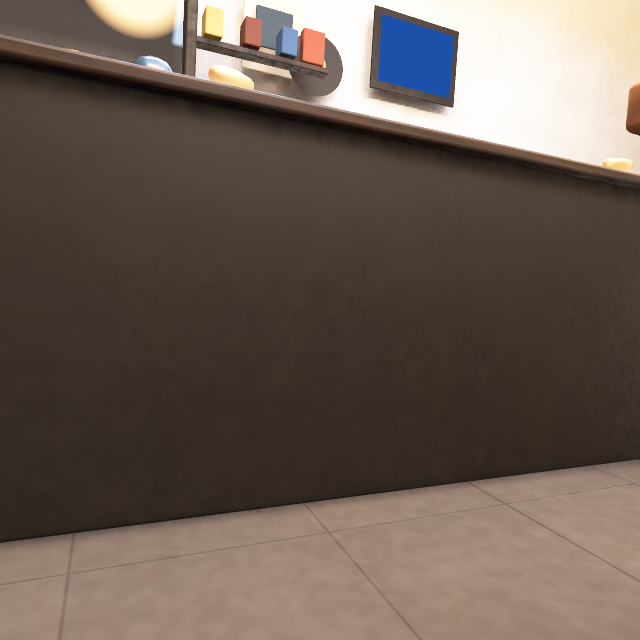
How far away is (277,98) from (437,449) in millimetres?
966

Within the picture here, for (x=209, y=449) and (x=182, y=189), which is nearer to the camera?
(x=182, y=189)

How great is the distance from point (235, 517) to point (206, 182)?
74.0 cm

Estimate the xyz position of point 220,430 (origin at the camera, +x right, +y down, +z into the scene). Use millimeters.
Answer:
(-222, 246, 1093)

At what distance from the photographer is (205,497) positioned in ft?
3.584

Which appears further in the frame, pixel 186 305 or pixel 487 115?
pixel 487 115

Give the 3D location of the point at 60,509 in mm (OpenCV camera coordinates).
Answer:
(-517, 378, 978)

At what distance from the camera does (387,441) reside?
1270mm

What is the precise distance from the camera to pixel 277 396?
3.740 ft

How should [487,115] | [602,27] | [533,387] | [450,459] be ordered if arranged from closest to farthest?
[450,459] < [533,387] < [487,115] < [602,27]

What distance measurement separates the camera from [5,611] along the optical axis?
759mm

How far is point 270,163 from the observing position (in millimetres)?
1088

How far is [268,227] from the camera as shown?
1.098 metres

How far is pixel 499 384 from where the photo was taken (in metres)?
1.404

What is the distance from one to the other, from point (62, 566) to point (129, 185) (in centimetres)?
72.3

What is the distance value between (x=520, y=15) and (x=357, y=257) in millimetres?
3509

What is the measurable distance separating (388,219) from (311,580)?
81.3cm

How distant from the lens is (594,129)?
4.025 m

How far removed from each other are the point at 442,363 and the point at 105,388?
0.830 m

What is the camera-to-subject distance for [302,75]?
9.523 feet

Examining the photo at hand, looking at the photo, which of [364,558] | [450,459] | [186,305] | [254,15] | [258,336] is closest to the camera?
[364,558]

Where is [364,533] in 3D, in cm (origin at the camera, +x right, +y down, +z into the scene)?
(9.7, 46.4, 106.6)
